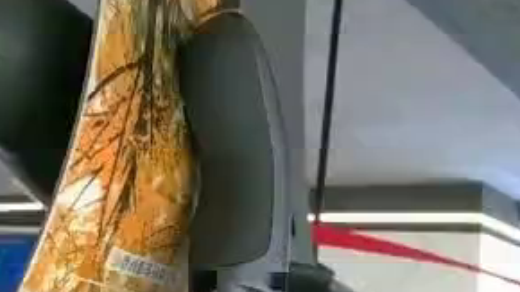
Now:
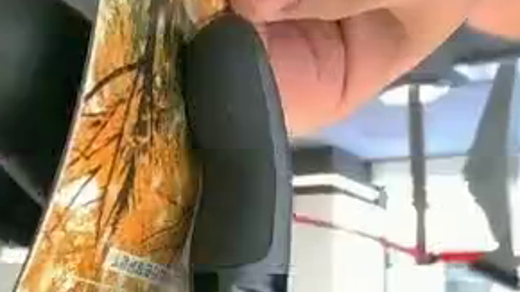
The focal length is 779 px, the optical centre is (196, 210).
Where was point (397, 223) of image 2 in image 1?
out of view
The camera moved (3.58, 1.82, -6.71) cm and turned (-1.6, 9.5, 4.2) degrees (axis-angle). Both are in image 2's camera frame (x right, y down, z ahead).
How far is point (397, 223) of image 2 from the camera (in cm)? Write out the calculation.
Match in image 1: out of view, so can't triangulate
Depth: about 613.7 cm
